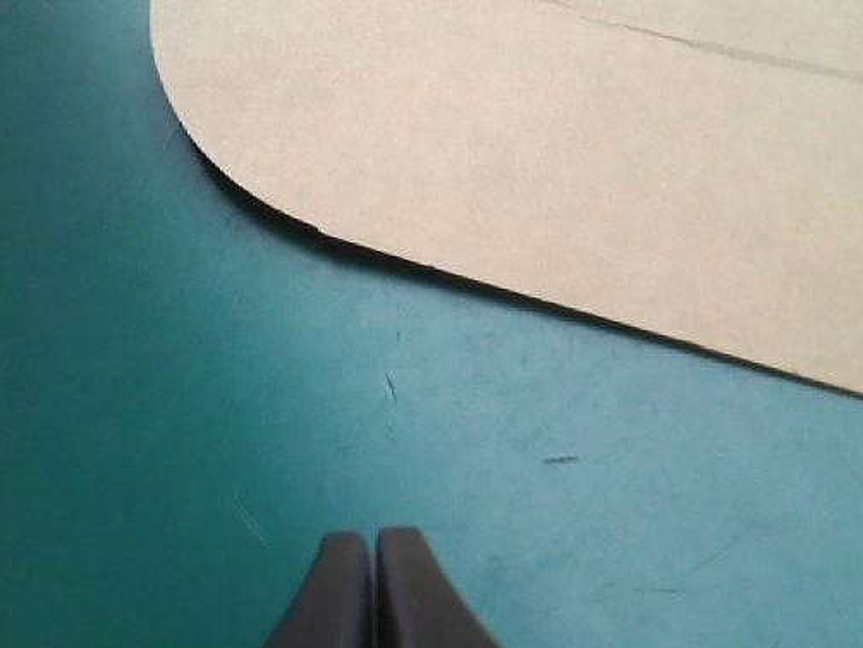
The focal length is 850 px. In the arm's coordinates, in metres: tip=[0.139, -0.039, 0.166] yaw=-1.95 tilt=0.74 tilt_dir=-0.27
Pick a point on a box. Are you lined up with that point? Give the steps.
Box: pixel (592, 153)
Spot straight below the gripper: (413, 641)
Offset right in the image ~ 0.060 m
Offset up in the image ~ 0.138 m
Image right, in the arm's axes = (cos(yaw), sin(yaw)) = (cos(-1.95), sin(-1.95)) = (-0.370, -0.929)
Image up, in the arm's axes = (-sin(yaw), cos(yaw)) = (0.929, -0.370)
Move = offset right * image right + offset up * image up = 0.060 * (-0.370, -0.929) + 0.138 * (0.929, -0.370) = (0.106, -0.107) m
Goal = tip + move = (0.139, -0.039) + (0.106, -0.107) = (0.245, -0.146) m
Distance to move = sqrt(0.106**2 + (-0.107)**2) = 0.151 m
Lined up (within 0.02 m)? 0.151 >= 0.02, so no
